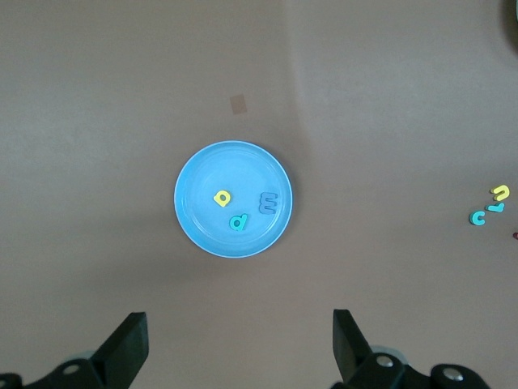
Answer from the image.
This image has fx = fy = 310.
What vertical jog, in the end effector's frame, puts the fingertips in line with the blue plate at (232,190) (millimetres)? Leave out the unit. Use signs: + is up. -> +41
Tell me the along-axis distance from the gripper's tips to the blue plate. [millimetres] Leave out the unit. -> 382
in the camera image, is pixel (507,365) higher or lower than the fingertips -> lower
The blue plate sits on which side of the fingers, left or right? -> left
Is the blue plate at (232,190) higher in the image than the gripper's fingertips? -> yes
